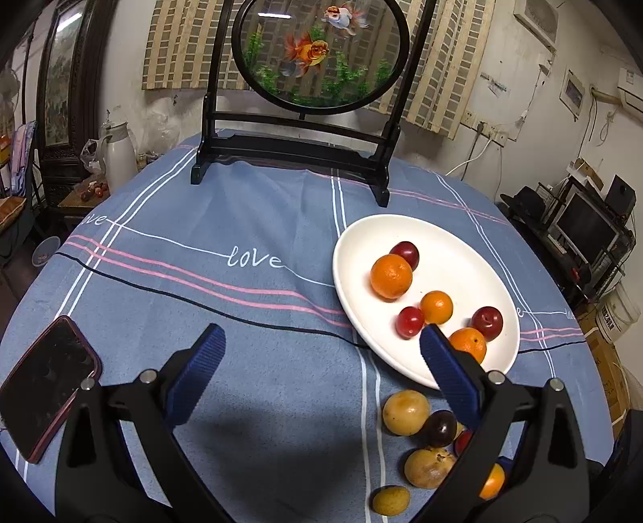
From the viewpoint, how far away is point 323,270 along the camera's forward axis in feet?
0.912

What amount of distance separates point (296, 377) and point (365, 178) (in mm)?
435

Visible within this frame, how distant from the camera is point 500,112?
859 mm

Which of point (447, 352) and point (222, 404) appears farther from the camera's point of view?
point (222, 404)

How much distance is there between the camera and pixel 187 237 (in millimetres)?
262

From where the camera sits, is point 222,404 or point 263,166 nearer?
point 222,404

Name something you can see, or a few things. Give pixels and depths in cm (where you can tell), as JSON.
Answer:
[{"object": "blue striped cloth", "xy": [241, 322], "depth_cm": 20.4}, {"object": "red case", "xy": [44, 386]}, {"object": "round goldfish screen", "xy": [305, 145], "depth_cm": 42.5}]

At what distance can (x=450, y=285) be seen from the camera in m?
0.297

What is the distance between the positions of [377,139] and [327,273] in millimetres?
296

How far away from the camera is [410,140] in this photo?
1.015m

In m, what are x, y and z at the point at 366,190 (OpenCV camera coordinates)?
(0.088, -0.126, 0.467)

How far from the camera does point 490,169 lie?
1067mm

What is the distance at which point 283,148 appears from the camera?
42.3cm

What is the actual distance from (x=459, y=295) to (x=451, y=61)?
0.995m

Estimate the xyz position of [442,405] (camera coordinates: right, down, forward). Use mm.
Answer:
(111, 139, 177)

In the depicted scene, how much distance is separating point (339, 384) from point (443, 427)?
9.2 cm

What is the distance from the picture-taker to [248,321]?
20.7 cm

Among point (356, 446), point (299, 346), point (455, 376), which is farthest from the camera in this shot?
point (299, 346)
